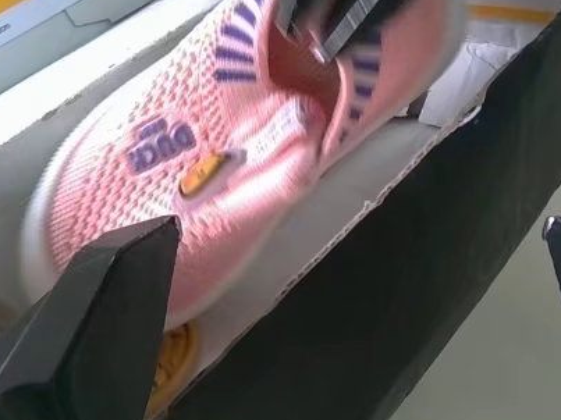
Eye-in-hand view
Where along the depth axis is the pink shoe @ 224,139, counting from the camera (cm)? Just the number. -> 17.4
What's the distance to the spot at pixel 230,139 from the camera position (cm)? Just the number. -> 17.3
What's the depth of the spot at pixel 34,191 in this frame (cm)? Just the number. -> 20.6
What's the range from the camera to the spot at pixel 53,246 (cm)? Just the number. -> 19.0
